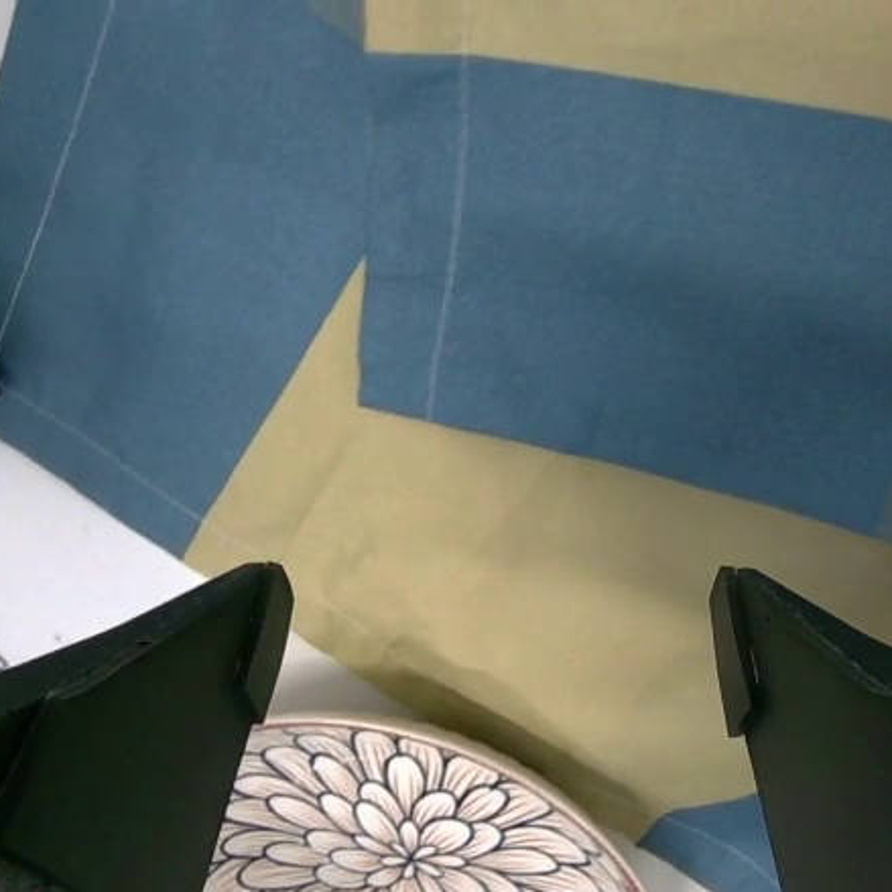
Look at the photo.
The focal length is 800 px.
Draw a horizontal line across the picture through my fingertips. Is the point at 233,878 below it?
yes
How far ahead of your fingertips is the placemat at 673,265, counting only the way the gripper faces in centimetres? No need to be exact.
9
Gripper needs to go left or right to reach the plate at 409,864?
left
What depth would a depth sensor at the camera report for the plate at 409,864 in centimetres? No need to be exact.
32
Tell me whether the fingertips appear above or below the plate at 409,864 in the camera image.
above
